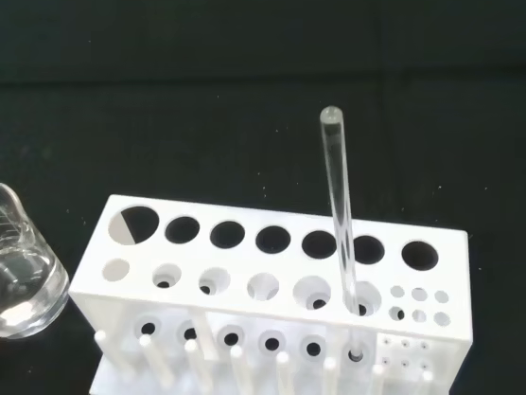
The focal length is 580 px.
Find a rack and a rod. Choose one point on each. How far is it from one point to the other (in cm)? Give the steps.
Rack: pixel (274, 291), depth ~ 34.1 cm
Rod: pixel (340, 214), depth ~ 23.9 cm
Offset in the image plane ~ 6.3 cm
Depth offset = 34.1 - 23.9 = 10.2 cm
Total distance = sqrt(offset in the image plane**2 + depth offset**2) = sqrt(6.3**2 + 10.2**2) = 12.0 cm
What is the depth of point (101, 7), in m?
0.65
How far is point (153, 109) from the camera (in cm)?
54.6
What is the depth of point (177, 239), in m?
0.36
